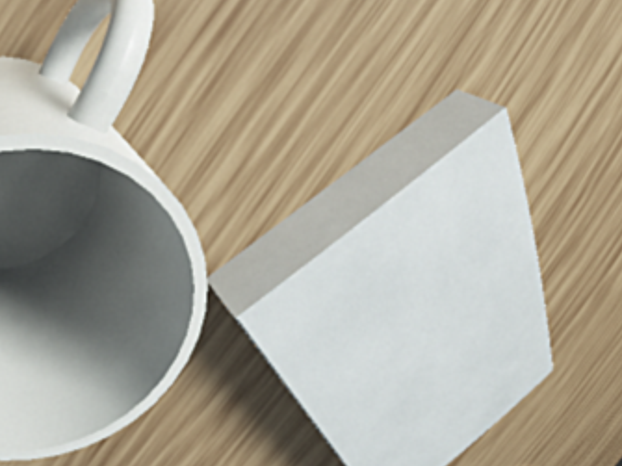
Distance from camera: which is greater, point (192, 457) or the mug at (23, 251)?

point (192, 457)

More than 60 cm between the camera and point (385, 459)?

no

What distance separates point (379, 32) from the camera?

approximately 25.8 cm

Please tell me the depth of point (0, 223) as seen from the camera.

approximately 20.4 cm

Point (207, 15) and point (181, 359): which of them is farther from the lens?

point (207, 15)

